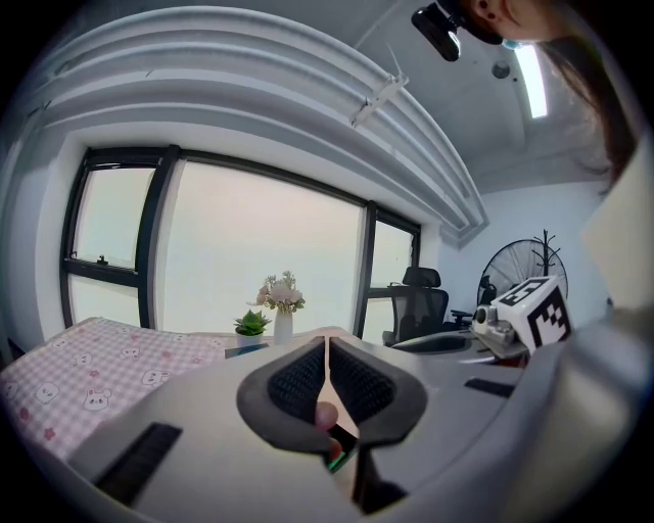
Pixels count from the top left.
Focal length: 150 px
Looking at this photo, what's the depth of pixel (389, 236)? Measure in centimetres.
I'd estimate 166.3 cm.
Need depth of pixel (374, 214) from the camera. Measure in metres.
I'd estimate 1.453 m.
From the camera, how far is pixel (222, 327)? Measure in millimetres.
Roughly 932 mm.
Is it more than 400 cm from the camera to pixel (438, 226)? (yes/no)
no
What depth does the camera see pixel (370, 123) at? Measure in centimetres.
74.0 cm, roughly.
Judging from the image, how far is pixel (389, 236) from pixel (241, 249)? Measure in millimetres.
About 1481 mm.
